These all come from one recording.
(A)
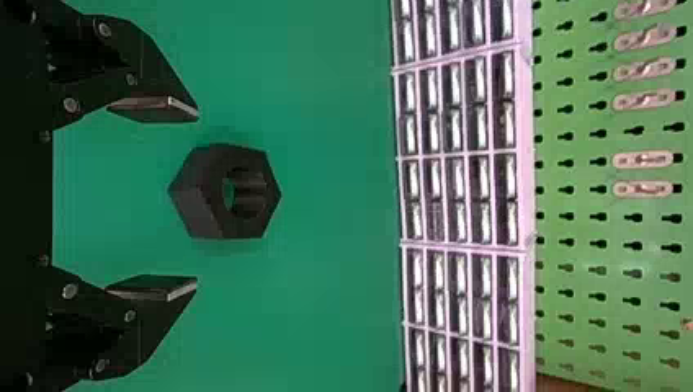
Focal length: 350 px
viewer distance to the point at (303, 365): 18 in.
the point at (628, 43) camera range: 23 in.
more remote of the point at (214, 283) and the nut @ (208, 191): The point at (214, 283).
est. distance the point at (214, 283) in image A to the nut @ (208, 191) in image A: 4 in.
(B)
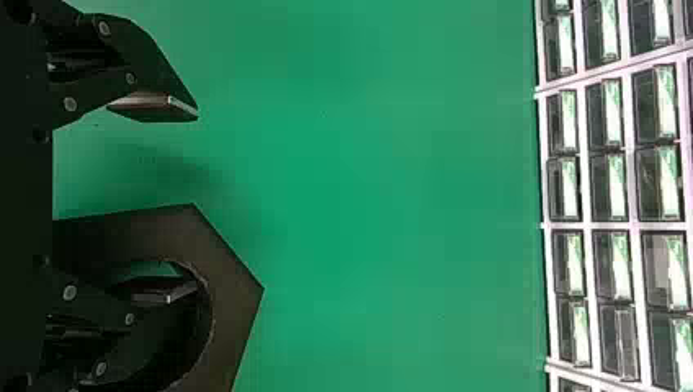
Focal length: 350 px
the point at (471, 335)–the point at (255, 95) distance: 11 in.
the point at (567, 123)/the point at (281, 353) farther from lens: The point at (567, 123).
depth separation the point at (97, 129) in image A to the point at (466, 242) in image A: 14 in.
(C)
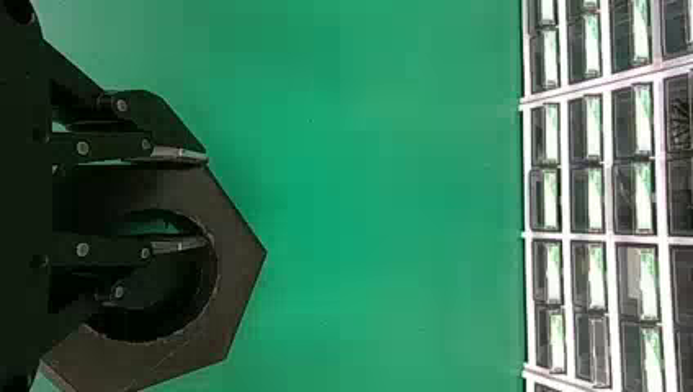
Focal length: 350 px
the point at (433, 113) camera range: 13 in.
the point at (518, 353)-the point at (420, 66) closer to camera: The point at (420, 66).
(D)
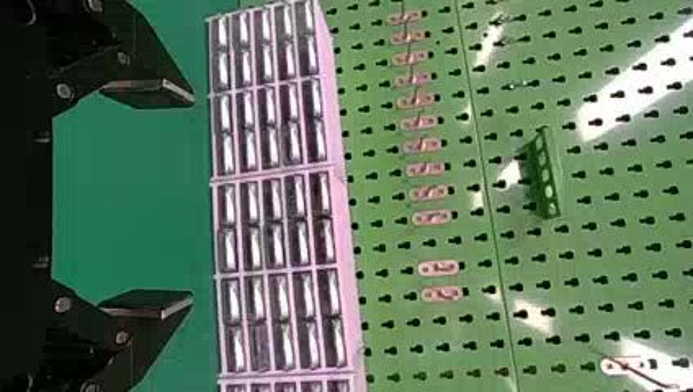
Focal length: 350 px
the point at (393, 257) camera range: 28 in.
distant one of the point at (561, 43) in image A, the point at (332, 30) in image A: The point at (561, 43) in image A.
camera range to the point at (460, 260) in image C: 14 in.
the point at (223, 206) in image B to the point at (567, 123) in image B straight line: 16 in.
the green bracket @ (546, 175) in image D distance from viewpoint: 25 in.
